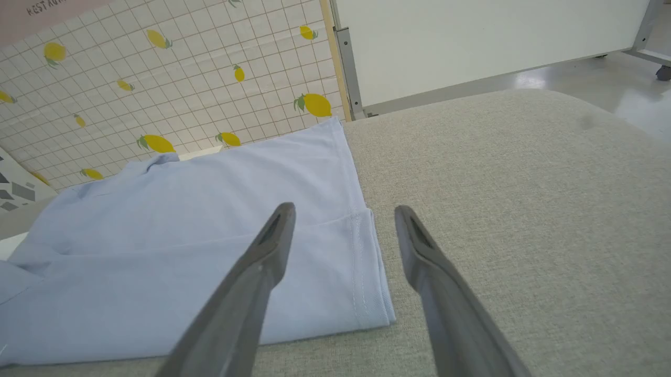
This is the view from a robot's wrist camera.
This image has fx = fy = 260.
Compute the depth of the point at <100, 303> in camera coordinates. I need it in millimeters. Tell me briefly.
The range from the camera to the point at <100, 303> is 216 mm.
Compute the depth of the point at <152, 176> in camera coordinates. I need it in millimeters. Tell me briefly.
The range from the camera to the point at <152, 176> is 370 mm.
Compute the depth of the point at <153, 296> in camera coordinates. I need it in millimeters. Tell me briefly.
The range from the camera to the point at <153, 296> is 210 mm.
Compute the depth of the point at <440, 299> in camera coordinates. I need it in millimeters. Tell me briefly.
The range from the camera to the point at <440, 299> is 69 mm.
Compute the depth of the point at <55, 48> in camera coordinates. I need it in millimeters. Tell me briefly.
The range from the camera to the point at <55, 48> is 696 mm.
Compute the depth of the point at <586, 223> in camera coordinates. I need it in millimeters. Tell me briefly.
The range from the camera to the point at <586, 223> is 184 mm.
